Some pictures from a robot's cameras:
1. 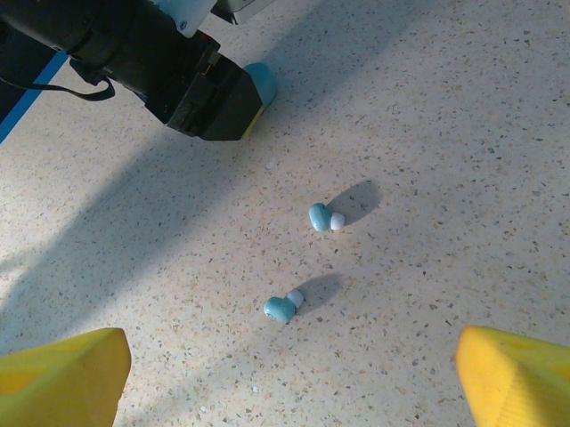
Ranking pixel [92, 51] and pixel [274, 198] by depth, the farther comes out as pixel [274, 198].
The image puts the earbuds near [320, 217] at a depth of 25cm.
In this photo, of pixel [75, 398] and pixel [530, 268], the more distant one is pixel [530, 268].
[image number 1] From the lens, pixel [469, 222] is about 22cm away.
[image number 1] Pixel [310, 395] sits 21cm from the camera.
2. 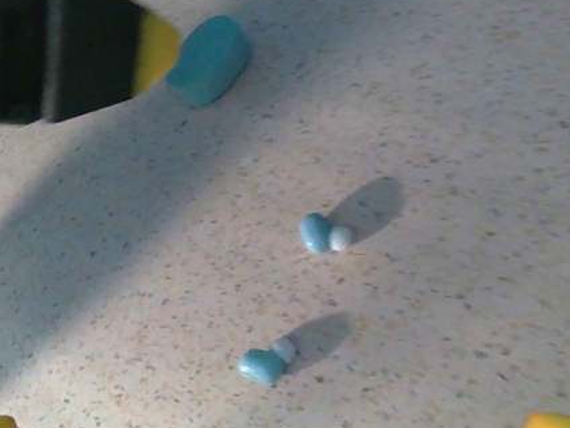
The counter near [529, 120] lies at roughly 26cm from the camera.
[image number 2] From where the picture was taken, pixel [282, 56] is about 35cm away.
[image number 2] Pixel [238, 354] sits 26cm from the camera.
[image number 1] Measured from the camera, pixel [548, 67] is 24cm away.
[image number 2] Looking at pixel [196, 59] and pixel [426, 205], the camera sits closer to pixel [426, 205].
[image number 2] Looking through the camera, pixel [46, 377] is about 31cm away.
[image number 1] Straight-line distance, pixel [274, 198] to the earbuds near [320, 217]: 5cm.
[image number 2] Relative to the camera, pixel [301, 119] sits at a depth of 32cm.
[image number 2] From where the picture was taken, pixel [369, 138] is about 29cm away.
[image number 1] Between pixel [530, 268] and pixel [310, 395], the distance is 15cm.
